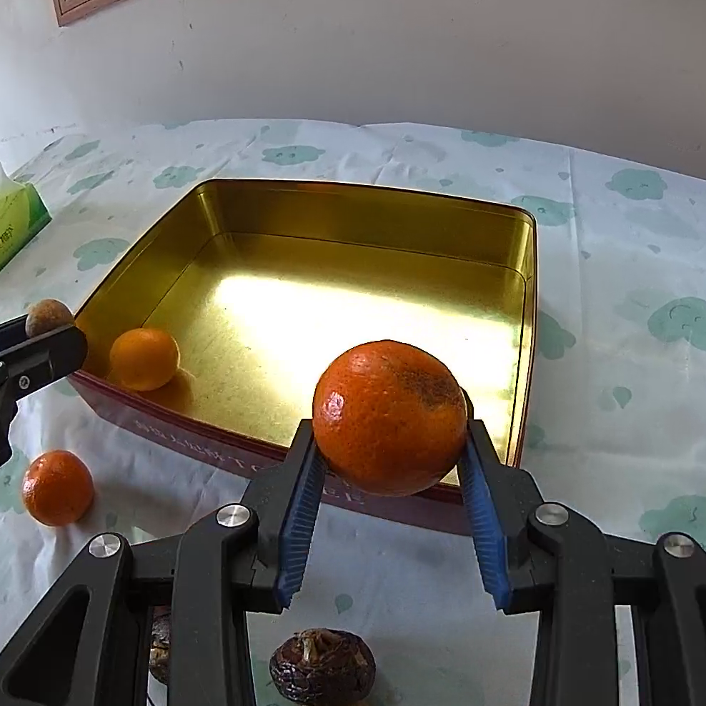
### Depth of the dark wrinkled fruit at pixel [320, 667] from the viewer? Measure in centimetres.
11.0 cm

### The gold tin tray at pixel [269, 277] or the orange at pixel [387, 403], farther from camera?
the gold tin tray

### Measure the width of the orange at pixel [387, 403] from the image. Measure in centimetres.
3.7 cm

